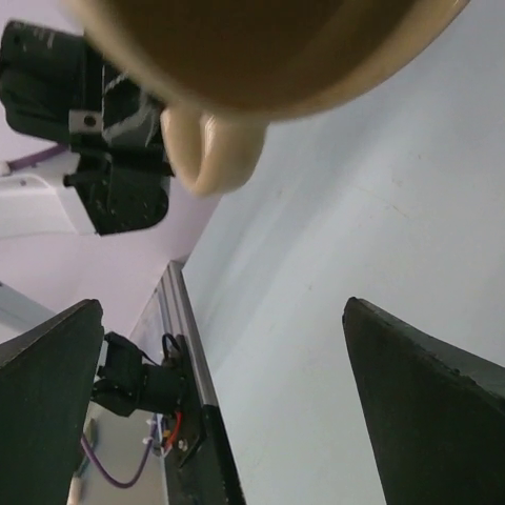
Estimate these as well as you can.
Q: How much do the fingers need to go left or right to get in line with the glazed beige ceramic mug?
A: right: 1.6 cm
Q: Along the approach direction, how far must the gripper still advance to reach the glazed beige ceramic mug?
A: 1.5 cm
